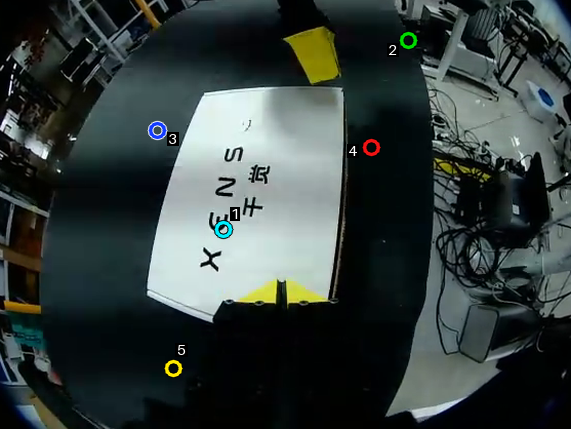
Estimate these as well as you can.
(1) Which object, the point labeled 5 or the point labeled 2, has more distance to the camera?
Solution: point labeled 2
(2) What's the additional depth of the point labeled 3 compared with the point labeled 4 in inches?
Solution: 2.2
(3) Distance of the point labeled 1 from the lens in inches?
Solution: 5.2
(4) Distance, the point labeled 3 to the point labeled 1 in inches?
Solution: 8.2
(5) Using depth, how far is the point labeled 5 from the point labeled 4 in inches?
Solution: 11.7
